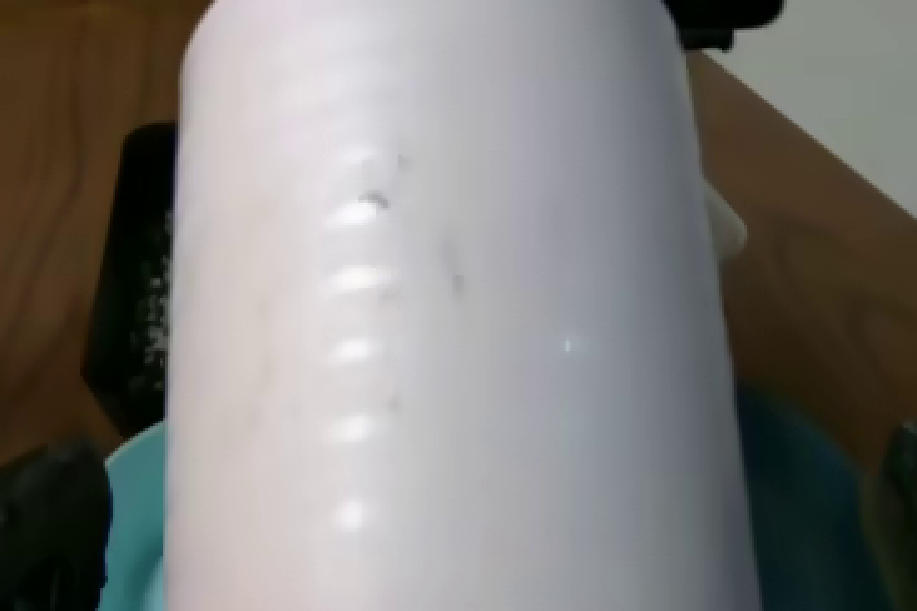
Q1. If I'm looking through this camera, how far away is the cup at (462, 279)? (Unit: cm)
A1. Roughly 7.8 cm

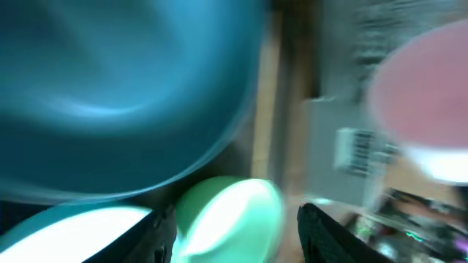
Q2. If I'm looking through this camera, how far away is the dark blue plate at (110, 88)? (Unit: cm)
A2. Roughly 16.5 cm

